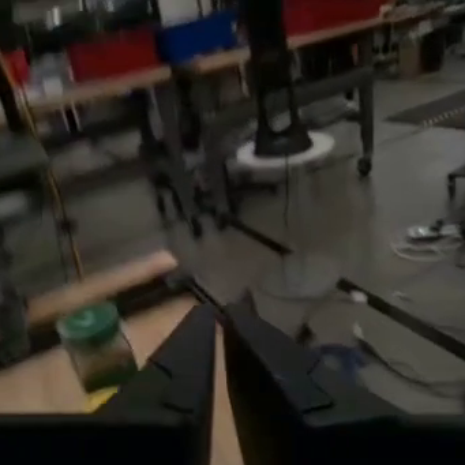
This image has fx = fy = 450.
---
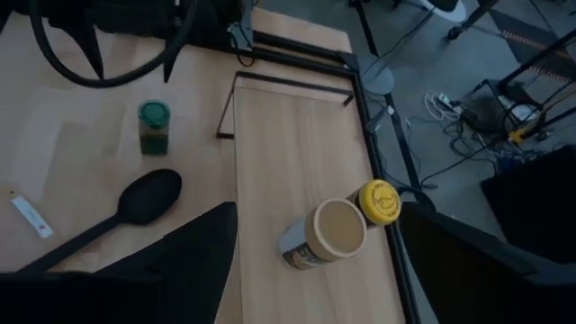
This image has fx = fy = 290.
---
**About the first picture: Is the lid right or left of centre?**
left

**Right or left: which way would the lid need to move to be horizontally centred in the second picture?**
left

